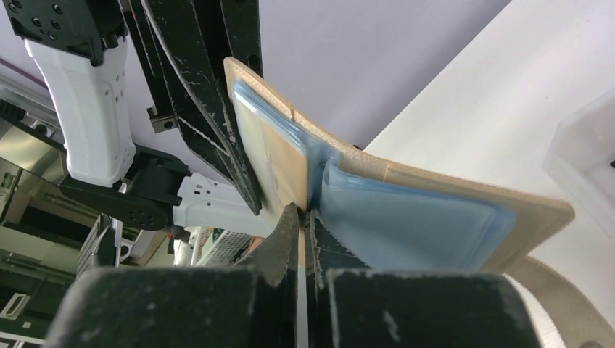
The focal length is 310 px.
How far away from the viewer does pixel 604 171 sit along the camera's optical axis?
13.00 inches

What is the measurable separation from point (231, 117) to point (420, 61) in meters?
0.600

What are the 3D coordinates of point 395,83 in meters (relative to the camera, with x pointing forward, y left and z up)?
(0.677, -0.194, 0.200)

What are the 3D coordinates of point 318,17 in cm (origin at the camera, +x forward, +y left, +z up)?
(58.5, -2.4, 29.6)

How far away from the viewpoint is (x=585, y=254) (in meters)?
0.312

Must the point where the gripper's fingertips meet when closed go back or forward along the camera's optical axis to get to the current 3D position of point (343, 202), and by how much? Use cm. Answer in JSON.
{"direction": "back", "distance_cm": 2.6}

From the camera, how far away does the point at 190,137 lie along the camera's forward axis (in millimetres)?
201

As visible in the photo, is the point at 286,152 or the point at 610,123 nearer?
the point at 286,152

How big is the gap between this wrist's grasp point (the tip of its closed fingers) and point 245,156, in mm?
45

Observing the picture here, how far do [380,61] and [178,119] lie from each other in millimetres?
547

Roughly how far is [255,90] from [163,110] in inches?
4.10

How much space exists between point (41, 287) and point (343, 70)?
219.31 inches

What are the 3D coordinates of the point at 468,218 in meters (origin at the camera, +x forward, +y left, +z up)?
(0.107, -0.056, -0.015)

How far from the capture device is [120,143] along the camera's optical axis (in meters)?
0.344

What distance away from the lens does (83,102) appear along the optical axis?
285 millimetres

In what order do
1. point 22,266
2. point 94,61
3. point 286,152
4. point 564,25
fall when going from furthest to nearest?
1. point 22,266
2. point 564,25
3. point 94,61
4. point 286,152

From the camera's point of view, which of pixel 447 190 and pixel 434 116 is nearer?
pixel 447 190

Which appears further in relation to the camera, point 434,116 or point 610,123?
point 434,116

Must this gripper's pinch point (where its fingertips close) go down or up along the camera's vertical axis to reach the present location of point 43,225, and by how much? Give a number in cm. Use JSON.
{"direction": "down", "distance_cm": 70.8}

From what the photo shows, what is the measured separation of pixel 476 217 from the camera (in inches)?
4.17

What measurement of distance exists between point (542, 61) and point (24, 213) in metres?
5.802

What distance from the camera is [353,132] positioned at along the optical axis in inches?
29.29

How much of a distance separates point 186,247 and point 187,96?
1395mm

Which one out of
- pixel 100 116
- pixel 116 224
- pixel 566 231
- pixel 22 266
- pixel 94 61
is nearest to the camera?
pixel 94 61

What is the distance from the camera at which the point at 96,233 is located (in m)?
0.620

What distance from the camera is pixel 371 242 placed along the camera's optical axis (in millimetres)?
131

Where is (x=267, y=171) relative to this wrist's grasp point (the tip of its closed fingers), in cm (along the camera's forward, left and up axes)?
(0.7, 1.7, 1.9)
